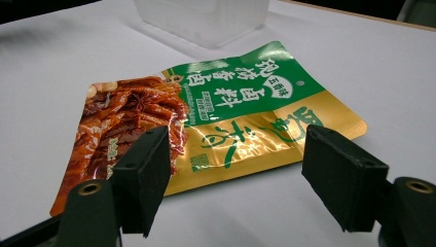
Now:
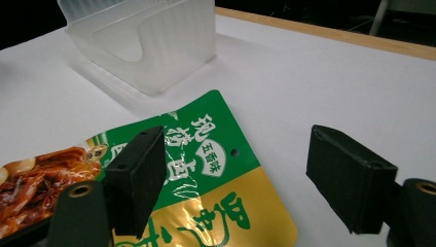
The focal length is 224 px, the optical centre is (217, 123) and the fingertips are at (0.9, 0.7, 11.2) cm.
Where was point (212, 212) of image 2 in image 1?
[287, 120]
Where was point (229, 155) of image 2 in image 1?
[295, 85]
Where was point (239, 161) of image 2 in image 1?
[305, 87]
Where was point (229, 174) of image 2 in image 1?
[298, 96]
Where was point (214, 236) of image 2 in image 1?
[291, 133]
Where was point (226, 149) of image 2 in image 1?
[292, 81]
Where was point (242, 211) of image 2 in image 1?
[314, 117]
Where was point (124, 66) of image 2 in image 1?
[197, 16]
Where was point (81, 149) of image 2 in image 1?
[158, 78]
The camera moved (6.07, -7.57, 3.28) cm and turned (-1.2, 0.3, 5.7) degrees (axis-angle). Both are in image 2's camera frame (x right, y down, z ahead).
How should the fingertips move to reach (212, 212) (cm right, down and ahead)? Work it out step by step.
Match in image 1: (287, 120)
Lens distortion: small
Without the rotation = (287, 120) rotated by (1.2, -0.3, -5.7) degrees = (285, 108)
Shift in y = 108 - 212 = -104 px
Pixels from centre = 108 - 123 = -15 px
Depth = (focal length × move down - pixels from centre × move ahead) / shift = (224 × (-7.57) - (-15) × 3.28) / (-104) = (-1695.68 - (-49.2)) / (-104) = -1646.48 / (-104) = 15.8 cm
Right of the camera = (x - centre x) × depth / focal length = (212 - 217) × 15.8 / 224 = -0.4 cm
Down from the camera = (y - centre y) × depth / focal length = (212 - 123) × 15.8 / 224 = 6.3 cm
Offset = (right, down, depth) - fingertips = (-0.4, 6.3, 15.8) - (0.9, 0.7, 11.2) = (-1.3, 5.6, 4.6) cm
Would the fingertips close on that exact spot? no
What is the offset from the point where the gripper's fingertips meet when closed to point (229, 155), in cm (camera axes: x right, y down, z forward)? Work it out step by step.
Match in image 1: (295, 85)
Lens distortion: small
Without the rotation = (295, 85) rotated by (1.2, -0.3, -5.7) degrees = (290, 73)
Shift in y = 73 - 155 = -82 px
Pixels from centre = 73 - 123 = -50 px
Depth = (focal length × move down - pixels from centre × move ahead) / shift = (224 × (-7.57) - (-50) × 3.28) / (-82) = (-1695.68 - (-164)) / (-82) = -1531.68 / (-82) = 18.7 cm
Right of the camera = (x - centre x) × depth / focal length = (229 - 217) × 18.7 / 224 = 1.0 cm
Down from the camera = (y - centre y) × depth / focal length = (155 - 123) × 18.7 / 224 = 2.7 cm
Offset = (right, down, depth) - fingertips = (1.0, 2.7, 18.7) - (0.9, 0.7, 11.2) = (0.1, 2.0, 7.5) cm
Would the fingertips close on that exact spot? no
